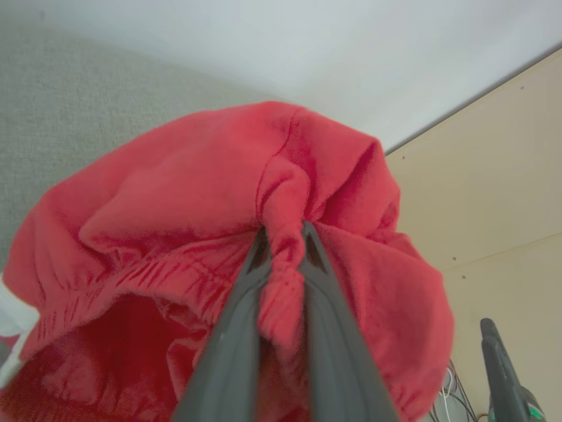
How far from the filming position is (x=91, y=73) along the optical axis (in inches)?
9.39

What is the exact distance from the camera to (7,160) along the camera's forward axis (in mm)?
176

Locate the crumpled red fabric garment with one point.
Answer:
(170, 193)

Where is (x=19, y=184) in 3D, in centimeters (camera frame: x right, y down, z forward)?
(-16.3, -1.7, 17.3)

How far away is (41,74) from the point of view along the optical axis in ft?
0.706

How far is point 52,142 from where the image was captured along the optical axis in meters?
0.204

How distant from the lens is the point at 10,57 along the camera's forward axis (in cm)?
20.1

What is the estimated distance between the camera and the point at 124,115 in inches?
9.75

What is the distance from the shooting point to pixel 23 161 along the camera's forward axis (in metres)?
0.181

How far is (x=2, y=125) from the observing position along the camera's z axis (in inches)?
7.29

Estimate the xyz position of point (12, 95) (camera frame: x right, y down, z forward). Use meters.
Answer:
(-0.194, -0.083, 0.199)
